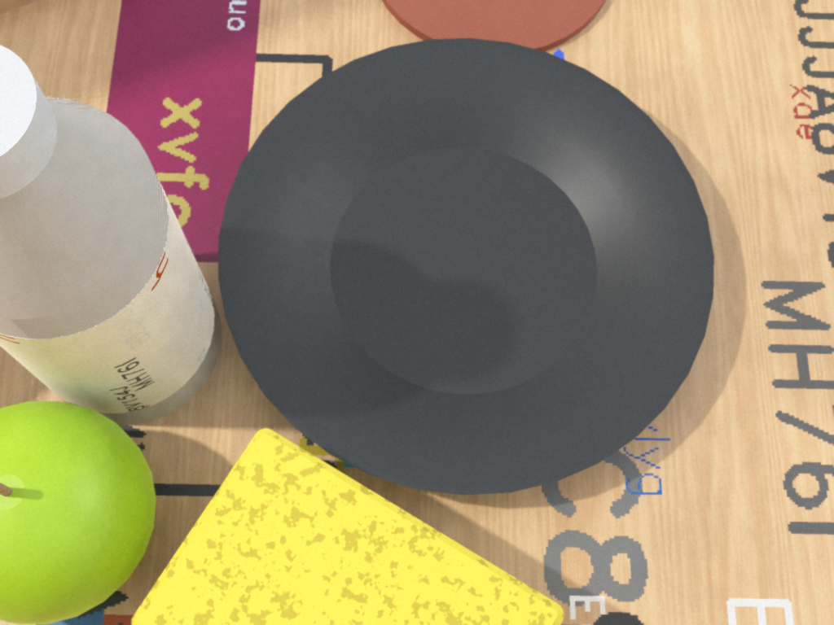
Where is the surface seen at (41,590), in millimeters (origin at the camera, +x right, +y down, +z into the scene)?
(-96, 71, 259)

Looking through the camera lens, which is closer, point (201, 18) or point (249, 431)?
point (249, 431)

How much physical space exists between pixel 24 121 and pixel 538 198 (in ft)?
0.63

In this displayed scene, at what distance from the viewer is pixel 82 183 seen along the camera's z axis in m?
0.22

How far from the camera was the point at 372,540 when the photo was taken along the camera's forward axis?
27.1 centimetres

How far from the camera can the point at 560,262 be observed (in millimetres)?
340

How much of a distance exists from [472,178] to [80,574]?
0.18 metres

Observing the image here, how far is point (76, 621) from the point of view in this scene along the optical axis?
301 millimetres

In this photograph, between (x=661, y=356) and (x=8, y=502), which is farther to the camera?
(x=661, y=356)

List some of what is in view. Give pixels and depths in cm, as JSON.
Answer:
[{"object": "plate", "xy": [466, 266], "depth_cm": 33.9}]

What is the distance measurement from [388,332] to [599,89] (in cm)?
11.0

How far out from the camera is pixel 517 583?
269 millimetres

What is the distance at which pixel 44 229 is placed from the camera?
0.22 meters

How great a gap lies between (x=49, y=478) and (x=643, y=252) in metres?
0.19

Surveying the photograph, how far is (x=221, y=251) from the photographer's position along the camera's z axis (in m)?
0.32

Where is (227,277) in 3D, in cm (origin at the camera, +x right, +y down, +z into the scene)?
(-5.9, -1.1, 31.9)

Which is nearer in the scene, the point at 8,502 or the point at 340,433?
the point at 8,502

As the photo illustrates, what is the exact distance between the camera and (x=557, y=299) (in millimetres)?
335
